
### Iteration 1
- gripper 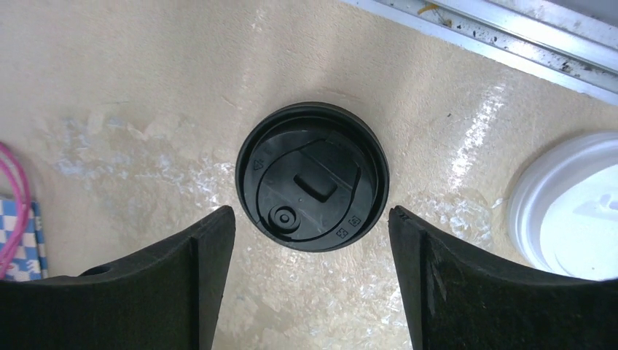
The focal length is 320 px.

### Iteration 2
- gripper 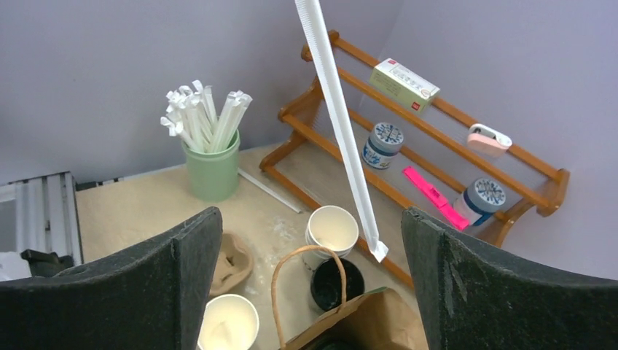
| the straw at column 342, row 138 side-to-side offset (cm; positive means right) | +2 |

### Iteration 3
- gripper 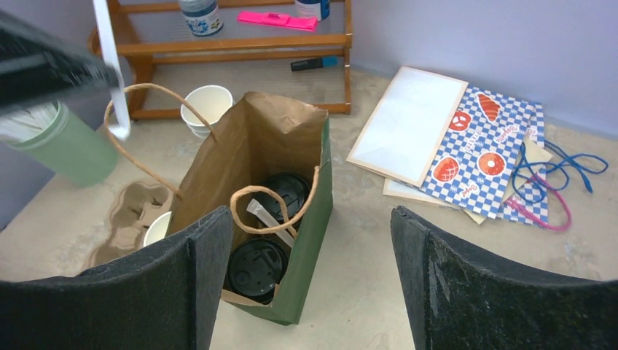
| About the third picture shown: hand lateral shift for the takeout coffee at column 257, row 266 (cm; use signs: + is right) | -7 |
